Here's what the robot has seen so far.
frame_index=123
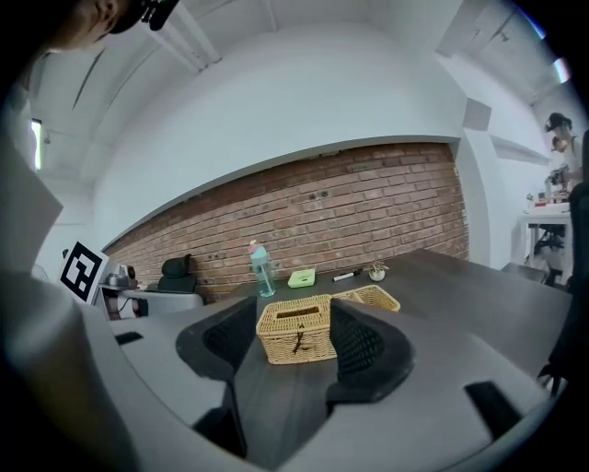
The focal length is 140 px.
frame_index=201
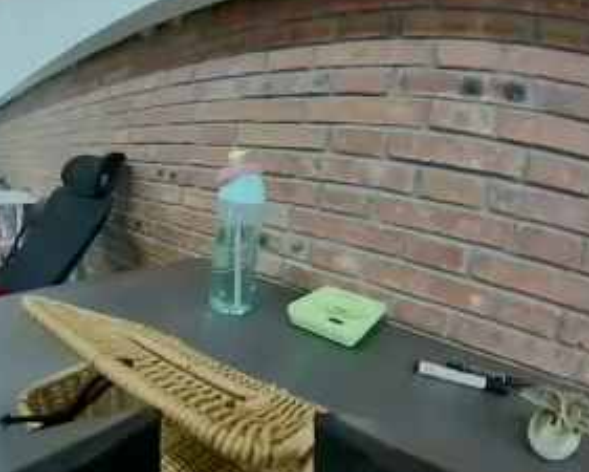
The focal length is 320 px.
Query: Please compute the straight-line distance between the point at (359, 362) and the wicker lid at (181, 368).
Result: 33.9 centimeters
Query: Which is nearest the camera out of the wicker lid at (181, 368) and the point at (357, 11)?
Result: The wicker lid at (181, 368)
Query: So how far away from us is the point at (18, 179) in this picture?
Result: 175.9 centimeters
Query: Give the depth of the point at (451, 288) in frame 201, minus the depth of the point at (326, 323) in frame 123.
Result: 31.1 centimeters
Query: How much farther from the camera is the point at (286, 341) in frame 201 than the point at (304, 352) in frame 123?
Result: 23.9 centimeters
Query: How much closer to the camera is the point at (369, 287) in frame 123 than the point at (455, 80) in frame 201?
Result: 17.3 centimeters
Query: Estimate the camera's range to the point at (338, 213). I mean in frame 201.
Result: 64.7 centimeters
